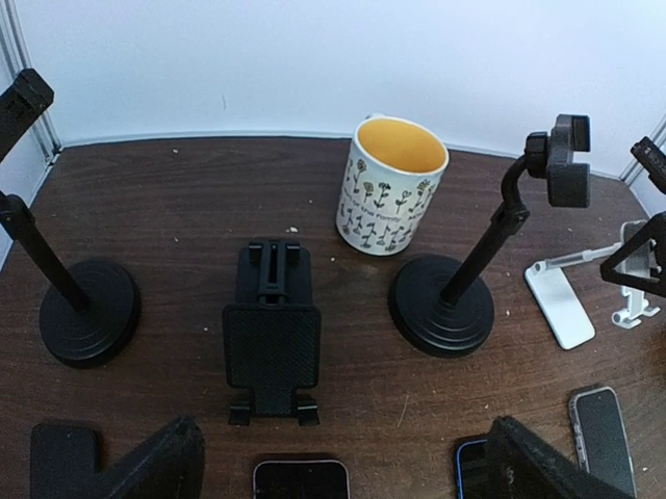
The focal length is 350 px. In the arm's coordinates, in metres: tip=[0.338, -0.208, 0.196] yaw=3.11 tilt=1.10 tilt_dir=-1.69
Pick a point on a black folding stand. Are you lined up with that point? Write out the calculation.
Black folding stand: at (91, 306)
Going straight down, the gripper lands at: (307, 472)
Gap right in the image ~ -0.211 m
Gap up in the image ~ 0.113 m
Image right, in the arm's axes = (cos(yaw), sin(yaw)) = (cos(3.11), sin(3.11)) = (-1.000, 0.032)
Image up, in the arm's axes = (-sin(yaw), cos(yaw)) = (-0.032, -1.000)
Move = gap right * image right + gap up * image up = -0.211 * (-1.000, 0.032) + 0.113 * (-0.032, -1.000) = (0.207, -0.120) m
Goal = tip + move = (0.338, -0.208) + (0.207, -0.120) = (0.545, -0.328) m
Distance to move = sqrt(0.207**2 + (-0.120)**2) = 0.239 m
Lined up (within 0.02 m)? 0.239 >= 0.02, so no
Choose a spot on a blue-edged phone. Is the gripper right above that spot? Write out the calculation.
Blue-edged phone: at (470, 463)
Going straight down, the gripper lands at: (307, 472)
Gap right in the image ~ 0.136 m
Gap up in the image ~ 0.003 m
Image right, in the arm's axes = (cos(yaw), sin(yaw)) = (cos(3.11), sin(3.11)) = (-1.000, 0.032)
Image up, in the arm's axes = (-sin(yaw), cos(yaw)) = (-0.032, -1.000)
Move = gap right * image right + gap up * image up = 0.136 * (-1.000, 0.032) + 0.003 * (-0.032, -1.000) = (-0.136, 0.001) m
Goal = tip + move = (0.338, -0.208) + (-0.136, 0.001) = (0.202, -0.207) m
Distance to move = sqrt((-0.136)**2 + 0.001**2) = 0.136 m
Lined up (within 0.02 m)? 0.136 >= 0.02, so no
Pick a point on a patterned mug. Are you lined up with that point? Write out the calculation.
Patterned mug: at (389, 176)
Going straight down, the gripper lands at: (307, 472)
Gap right in the image ~ 0.046 m
Gap up in the image ~ 0.210 m
Image right, in the arm's axes = (cos(yaw), sin(yaw)) = (cos(3.11), sin(3.11)) = (-1.000, 0.032)
Image up, in the arm's axes = (-sin(yaw), cos(yaw)) = (-0.032, -1.000)
Move = gap right * image right + gap up * image up = 0.046 * (-1.000, 0.032) + 0.210 * (-0.032, -1.000) = (-0.053, -0.209) m
Goal = tip + move = (0.338, -0.208) + (-0.053, -0.209) = (0.285, -0.417) m
Distance to move = sqrt((-0.053)**2 + (-0.209)**2) = 0.216 m
Lined up (within 0.02 m)? 0.216 >= 0.02, so no
